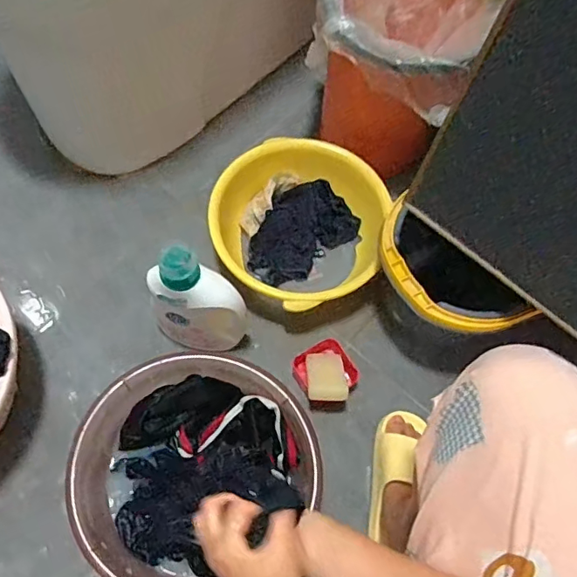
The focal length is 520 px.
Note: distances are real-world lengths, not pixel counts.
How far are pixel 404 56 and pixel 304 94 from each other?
1.115ft

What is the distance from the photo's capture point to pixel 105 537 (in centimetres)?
63.3

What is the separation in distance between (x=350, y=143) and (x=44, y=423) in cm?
70.1

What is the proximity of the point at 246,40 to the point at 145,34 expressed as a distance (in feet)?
0.658

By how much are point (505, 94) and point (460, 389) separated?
0.323 meters

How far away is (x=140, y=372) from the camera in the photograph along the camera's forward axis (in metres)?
0.722

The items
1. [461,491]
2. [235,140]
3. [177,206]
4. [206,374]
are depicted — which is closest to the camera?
[461,491]

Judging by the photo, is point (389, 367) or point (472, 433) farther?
point (389, 367)

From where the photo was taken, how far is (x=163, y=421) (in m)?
0.734

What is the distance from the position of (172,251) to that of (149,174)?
38.9cm

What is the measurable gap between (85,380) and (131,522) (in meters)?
0.253

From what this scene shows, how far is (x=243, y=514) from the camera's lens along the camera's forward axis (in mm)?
411

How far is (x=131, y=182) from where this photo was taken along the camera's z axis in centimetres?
96.9

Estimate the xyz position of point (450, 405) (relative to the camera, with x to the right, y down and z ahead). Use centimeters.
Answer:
(13.4, 9.9, 43.3)

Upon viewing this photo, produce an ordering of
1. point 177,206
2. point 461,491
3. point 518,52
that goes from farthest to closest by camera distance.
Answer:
point 177,206 > point 518,52 > point 461,491

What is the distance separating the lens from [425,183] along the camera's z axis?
693 mm

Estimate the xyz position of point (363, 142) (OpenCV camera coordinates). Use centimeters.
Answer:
(12.2, -23.8, 93.3)

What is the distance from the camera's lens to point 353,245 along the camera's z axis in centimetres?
95.7

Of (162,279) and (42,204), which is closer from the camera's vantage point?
(162,279)

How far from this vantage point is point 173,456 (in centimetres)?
72.7

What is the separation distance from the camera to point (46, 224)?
3.076ft

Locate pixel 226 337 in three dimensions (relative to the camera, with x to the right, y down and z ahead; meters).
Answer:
(-0.099, 0.079, 0.806)

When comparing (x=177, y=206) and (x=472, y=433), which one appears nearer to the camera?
(x=472, y=433)
